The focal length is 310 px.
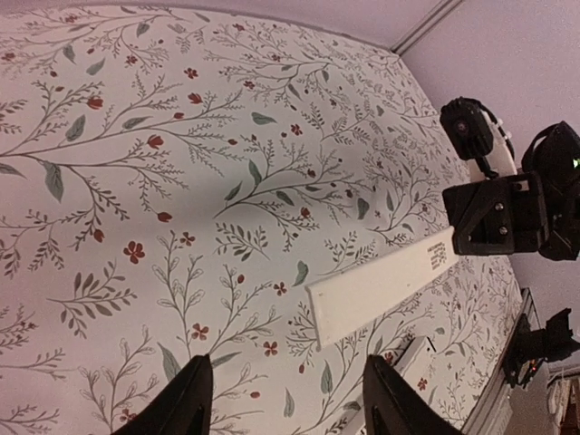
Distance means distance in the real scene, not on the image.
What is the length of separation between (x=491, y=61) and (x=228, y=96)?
0.655 metres

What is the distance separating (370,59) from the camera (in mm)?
586

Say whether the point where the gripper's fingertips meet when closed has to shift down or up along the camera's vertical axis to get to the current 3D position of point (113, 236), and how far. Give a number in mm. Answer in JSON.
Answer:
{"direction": "up", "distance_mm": 35}

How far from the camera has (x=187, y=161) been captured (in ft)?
0.891

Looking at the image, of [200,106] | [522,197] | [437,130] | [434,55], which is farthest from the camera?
[434,55]

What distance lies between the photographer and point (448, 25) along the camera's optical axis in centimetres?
62.9

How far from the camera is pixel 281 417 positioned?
0.221 m

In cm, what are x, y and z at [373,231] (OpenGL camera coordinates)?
(10.5, -2.3, -36.7)

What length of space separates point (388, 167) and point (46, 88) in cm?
44.6

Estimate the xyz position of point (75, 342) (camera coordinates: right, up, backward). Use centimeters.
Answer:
(-14.7, -9.0, -16.8)

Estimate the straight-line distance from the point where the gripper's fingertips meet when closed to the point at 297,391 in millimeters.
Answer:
178

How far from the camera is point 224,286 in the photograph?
24.5 centimetres

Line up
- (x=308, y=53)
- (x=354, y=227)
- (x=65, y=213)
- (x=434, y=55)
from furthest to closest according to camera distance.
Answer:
(x=434, y=55) → (x=308, y=53) → (x=354, y=227) → (x=65, y=213)

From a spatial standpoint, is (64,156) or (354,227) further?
(354,227)

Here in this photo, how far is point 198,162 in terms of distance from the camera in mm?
278

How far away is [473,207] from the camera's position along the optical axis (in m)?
0.217

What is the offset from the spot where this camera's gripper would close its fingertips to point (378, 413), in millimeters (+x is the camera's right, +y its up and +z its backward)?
(27, -8, 16)

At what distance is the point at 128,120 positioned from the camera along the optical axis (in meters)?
0.254

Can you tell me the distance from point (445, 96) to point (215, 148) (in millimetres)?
675

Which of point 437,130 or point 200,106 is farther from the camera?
point 437,130

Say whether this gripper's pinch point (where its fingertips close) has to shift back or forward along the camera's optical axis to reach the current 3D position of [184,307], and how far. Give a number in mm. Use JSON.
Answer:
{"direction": "forward", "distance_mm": 129}

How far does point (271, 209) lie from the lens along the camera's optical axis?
0.300 metres

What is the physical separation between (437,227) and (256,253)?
0.323 meters

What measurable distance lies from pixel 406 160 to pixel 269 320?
14.11 inches

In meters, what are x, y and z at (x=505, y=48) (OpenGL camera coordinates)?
(0.518, 0.391, -0.538)

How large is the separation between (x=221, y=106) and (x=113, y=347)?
25.8 cm

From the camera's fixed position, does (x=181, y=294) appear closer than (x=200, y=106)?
Yes
